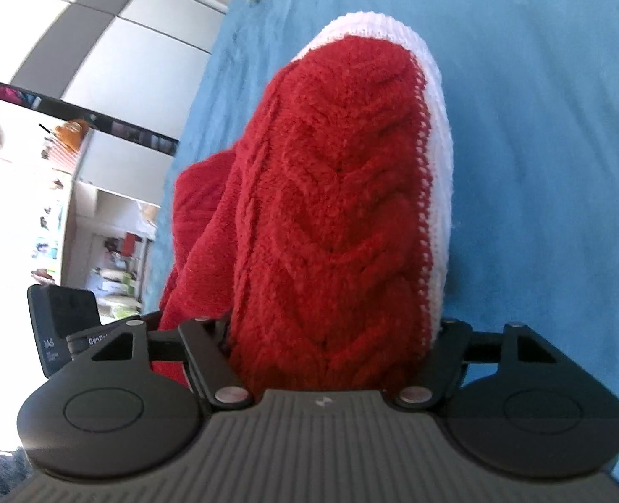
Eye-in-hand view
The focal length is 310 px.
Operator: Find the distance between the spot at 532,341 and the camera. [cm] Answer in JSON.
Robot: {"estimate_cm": 7}
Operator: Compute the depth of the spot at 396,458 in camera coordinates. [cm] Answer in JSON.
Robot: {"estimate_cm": 4}
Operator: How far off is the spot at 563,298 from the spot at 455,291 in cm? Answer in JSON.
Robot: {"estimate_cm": 6}
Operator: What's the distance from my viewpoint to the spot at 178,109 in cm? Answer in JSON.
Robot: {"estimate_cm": 99}
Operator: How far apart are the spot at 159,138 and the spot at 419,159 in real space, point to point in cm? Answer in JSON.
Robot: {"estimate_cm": 107}
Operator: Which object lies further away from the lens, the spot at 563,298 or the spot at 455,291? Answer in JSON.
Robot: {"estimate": "spot at 455,291"}
